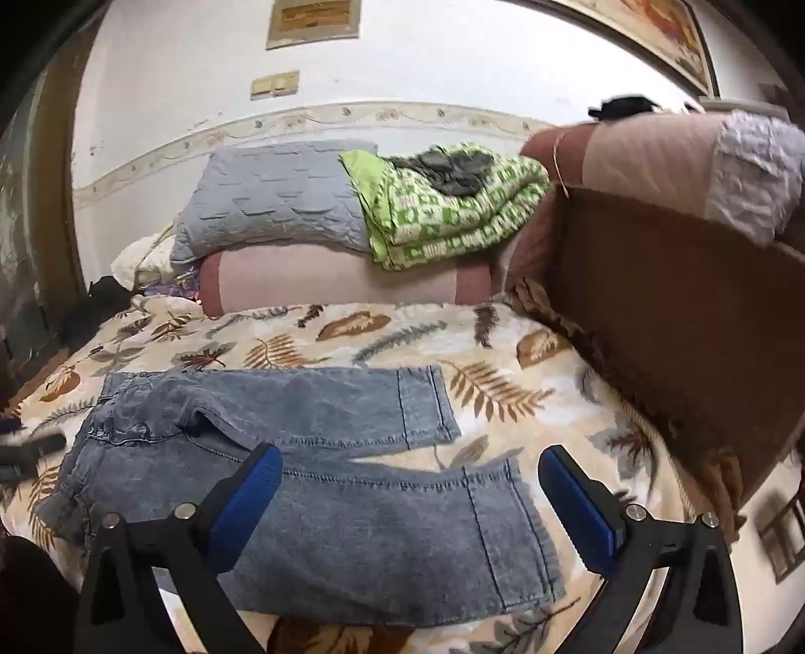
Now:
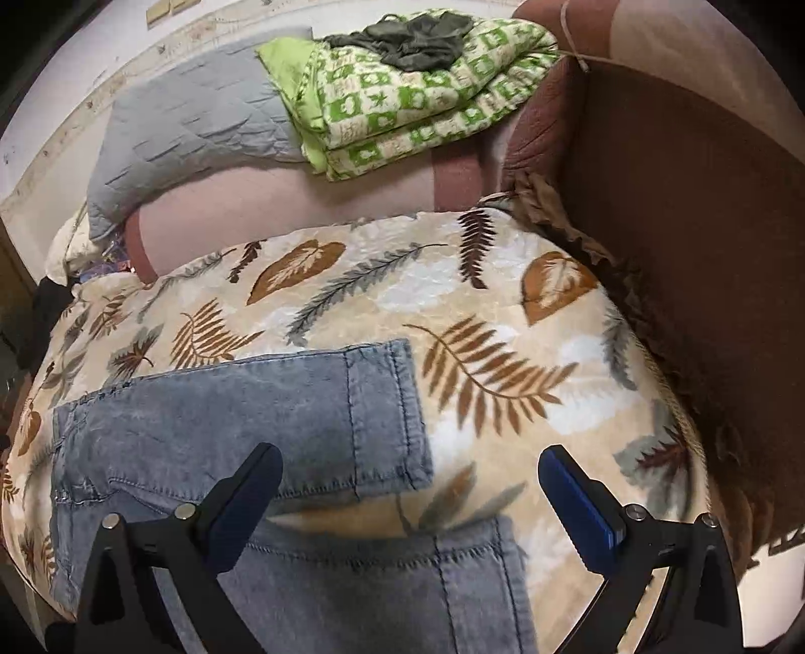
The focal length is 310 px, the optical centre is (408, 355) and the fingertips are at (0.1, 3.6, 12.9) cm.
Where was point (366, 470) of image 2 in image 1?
[414, 430]
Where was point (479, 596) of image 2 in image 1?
[498, 507]
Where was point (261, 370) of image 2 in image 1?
[334, 374]
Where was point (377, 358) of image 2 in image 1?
[420, 374]
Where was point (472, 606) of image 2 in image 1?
[493, 514]
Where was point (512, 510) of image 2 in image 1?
[518, 458]
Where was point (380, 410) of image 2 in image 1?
[422, 402]
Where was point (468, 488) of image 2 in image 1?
[484, 447]
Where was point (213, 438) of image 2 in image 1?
[289, 411]
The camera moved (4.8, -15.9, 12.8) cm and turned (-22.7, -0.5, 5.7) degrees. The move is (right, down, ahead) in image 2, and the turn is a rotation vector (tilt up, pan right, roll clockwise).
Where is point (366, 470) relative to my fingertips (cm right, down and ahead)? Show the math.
Match in image 1: (414, 430)
Lens distortion: small
Corrected for the turn = (414, 430) rotated by (22.7, 0.5, -5.7) degrees = (418, 304)
Shift in y = 304 - 470 = -166 px
Pixels from centre = 304 - 355 = -51 px
Depth = (focal length * move down - pixels from centre * move ahead) / shift = (310 * (-15.9) - (-51) * 12.8) / (-166) = (-4929 - (-652.8)) / (-166) = -4276.2 / (-166) = 25.8 cm
Right of the camera ~ -3.7 cm
Down from the camera ~ 10.2 cm
Offset = (right, down, depth) - fingertips = (-3.7, 10.2, 25.8) - (0.1, 3.6, 12.9) = (-3.8, 6.6, 12.9) cm
If I closed now, would that point be between the fingertips? no
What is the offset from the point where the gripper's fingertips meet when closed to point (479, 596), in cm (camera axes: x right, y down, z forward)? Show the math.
Match in image 1: (498, 507)
Lens distortion: too large to triangulate
Depth by eye ~ 18.2 cm
Right of the camera ~ 5.5 cm
Down from the camera ~ 18.8 cm
Offset = (right, down, depth) - fingertips = (5.5, 18.8, 18.2) - (0.1, 3.6, 12.9) = (5.4, 15.2, 5.3) cm
If I closed now, would that point be between the fingertips? no
